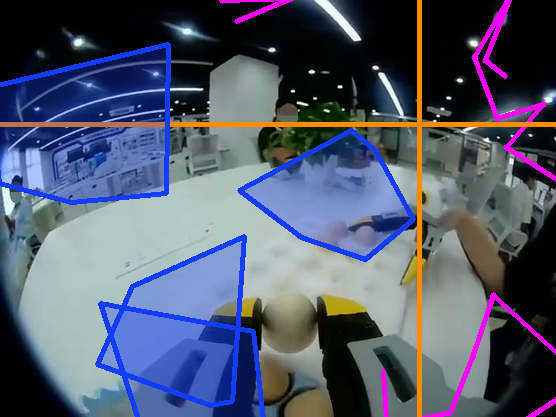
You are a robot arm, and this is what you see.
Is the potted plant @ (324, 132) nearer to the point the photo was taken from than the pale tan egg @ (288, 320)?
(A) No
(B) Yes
(A) No

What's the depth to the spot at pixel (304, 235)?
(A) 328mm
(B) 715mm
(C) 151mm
(A) 328mm

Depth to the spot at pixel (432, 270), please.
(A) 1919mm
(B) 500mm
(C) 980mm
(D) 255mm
(D) 255mm

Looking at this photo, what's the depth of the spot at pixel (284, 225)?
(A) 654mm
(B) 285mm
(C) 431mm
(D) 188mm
(C) 431mm

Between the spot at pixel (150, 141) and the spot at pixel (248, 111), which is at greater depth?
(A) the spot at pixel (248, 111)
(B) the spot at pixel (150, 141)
(B) the spot at pixel (150, 141)

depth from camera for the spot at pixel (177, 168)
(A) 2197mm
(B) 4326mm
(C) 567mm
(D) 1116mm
(A) 2197mm

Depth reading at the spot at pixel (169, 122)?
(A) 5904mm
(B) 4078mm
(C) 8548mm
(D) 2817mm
(B) 4078mm

